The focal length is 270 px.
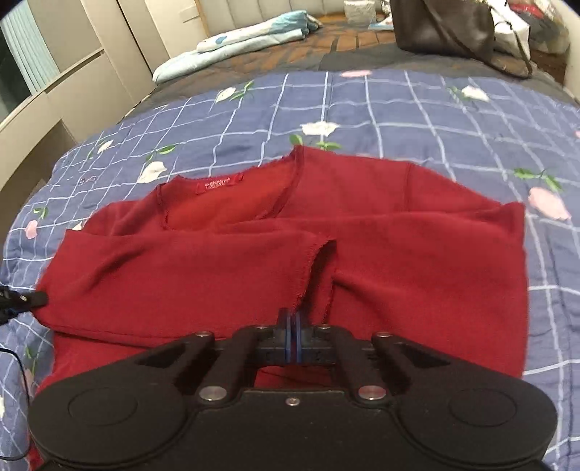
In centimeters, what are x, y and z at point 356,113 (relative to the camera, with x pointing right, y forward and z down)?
(8.1, 31.3, -17.6)

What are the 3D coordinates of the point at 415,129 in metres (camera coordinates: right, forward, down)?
(0.142, 0.272, -0.141)

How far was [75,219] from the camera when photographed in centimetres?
34.9

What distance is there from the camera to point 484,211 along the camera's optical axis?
0.173 m

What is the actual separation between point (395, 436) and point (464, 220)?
179mm

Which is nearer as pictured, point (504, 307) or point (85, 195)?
point (504, 307)

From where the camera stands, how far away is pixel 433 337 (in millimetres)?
140

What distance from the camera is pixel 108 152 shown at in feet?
1.470

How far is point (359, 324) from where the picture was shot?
0.557 ft

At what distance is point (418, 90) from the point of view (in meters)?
0.325

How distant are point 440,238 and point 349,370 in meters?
0.144

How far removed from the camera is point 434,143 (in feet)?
0.833

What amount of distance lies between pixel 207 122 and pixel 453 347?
0.432m

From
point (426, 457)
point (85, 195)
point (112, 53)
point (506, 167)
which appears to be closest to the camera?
point (426, 457)

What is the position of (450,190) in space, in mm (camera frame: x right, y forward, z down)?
(130, 194, -49)

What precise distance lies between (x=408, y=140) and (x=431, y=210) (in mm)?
120

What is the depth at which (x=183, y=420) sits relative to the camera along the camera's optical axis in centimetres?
4.4

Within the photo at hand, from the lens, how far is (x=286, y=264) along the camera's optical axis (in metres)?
0.191

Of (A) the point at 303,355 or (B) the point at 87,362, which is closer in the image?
(A) the point at 303,355

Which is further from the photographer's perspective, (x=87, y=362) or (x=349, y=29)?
(x=349, y=29)

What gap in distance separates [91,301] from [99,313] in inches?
0.90

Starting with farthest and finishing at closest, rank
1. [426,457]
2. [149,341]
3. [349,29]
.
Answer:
[349,29]
[149,341]
[426,457]

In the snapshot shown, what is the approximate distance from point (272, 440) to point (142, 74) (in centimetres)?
190.0
